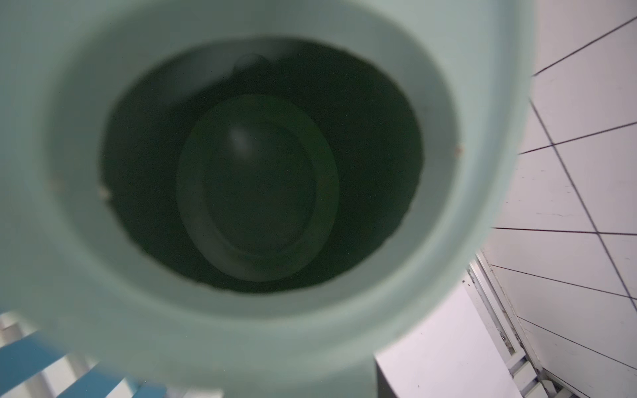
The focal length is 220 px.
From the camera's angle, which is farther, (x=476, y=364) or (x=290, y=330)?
(x=476, y=364)

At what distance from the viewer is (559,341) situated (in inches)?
10.66

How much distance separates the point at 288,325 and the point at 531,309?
1.311 feet

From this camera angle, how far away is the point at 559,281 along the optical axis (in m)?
0.246

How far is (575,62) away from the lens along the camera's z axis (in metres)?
0.172

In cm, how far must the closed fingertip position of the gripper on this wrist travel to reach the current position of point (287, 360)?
6.8

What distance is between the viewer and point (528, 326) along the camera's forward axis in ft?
0.978

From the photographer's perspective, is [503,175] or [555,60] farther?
[555,60]

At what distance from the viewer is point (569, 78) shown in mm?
179

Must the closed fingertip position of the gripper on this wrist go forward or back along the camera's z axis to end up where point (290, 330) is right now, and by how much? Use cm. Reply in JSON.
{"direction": "back", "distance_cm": 6.3}

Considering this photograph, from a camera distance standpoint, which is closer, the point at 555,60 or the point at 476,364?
the point at 555,60

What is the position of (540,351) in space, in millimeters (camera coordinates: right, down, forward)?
(303, 189, 294)

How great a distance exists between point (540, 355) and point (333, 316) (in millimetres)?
437

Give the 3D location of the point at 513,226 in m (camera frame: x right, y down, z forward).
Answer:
(0.244, 0.031, 0.268)

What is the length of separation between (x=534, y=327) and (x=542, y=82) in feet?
0.929

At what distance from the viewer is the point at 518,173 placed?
240mm

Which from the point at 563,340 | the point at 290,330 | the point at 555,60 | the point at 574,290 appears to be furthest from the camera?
the point at 563,340

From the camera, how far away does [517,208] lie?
0.841 feet

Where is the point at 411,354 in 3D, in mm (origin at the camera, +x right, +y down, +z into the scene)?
(115, 166, 255)

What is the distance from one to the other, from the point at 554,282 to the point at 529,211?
8.1cm

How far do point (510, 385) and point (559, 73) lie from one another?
1.056ft

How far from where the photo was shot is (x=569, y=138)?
192 millimetres

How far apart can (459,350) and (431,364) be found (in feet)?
0.128

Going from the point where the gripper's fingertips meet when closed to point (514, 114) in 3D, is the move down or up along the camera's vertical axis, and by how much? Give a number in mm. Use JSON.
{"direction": "up", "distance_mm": 64}

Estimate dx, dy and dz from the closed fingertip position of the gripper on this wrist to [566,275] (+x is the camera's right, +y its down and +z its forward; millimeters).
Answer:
(271, 25, 141)

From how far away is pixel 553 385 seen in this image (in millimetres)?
289

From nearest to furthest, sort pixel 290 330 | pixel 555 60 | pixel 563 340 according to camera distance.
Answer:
pixel 290 330 → pixel 555 60 → pixel 563 340
